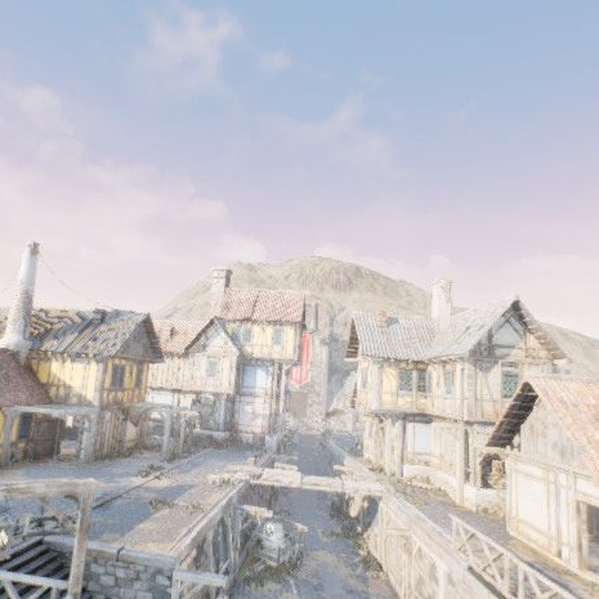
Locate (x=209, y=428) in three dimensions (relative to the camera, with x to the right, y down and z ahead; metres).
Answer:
(-7.18, 10.25, 31.29)

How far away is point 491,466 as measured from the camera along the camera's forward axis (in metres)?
19.8

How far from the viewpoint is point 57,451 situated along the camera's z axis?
21289 mm

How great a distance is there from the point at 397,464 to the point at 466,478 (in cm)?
468

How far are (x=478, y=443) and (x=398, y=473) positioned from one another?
6150 millimetres

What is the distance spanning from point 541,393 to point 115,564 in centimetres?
1417

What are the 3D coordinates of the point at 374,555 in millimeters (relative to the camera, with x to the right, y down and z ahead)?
(3708, 13138, 20733)

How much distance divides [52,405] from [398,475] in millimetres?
19882

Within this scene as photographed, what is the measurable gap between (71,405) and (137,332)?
228 inches

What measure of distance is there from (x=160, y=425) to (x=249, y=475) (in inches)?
604

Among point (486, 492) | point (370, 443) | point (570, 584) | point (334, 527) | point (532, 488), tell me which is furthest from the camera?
point (370, 443)

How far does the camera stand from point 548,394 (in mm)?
14126

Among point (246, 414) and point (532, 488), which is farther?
point (246, 414)

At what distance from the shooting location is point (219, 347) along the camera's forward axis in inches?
1287

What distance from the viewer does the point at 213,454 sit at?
1061 inches

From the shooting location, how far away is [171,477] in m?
19.7

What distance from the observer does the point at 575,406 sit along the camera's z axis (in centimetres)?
1380

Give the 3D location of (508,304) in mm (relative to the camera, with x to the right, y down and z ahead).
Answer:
(9689, 376, 20464)

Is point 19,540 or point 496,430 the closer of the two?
point 19,540

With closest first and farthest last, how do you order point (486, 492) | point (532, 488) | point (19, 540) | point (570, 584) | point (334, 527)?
point (19, 540) < point (570, 584) < point (532, 488) < point (486, 492) < point (334, 527)

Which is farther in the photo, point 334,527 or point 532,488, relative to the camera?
point 334,527

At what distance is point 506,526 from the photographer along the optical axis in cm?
1663

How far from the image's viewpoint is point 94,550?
10.9 m
